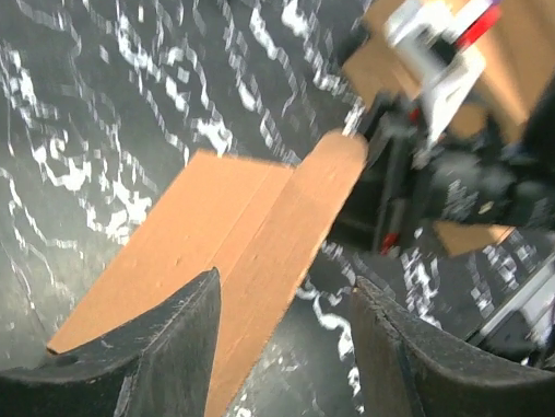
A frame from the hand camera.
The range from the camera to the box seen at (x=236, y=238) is 26 cm.
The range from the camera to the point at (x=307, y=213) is 26 cm.
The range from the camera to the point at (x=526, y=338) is 51 cm.
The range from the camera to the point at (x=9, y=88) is 34 cm.
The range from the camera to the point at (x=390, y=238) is 29 cm.
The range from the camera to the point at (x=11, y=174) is 32 cm.
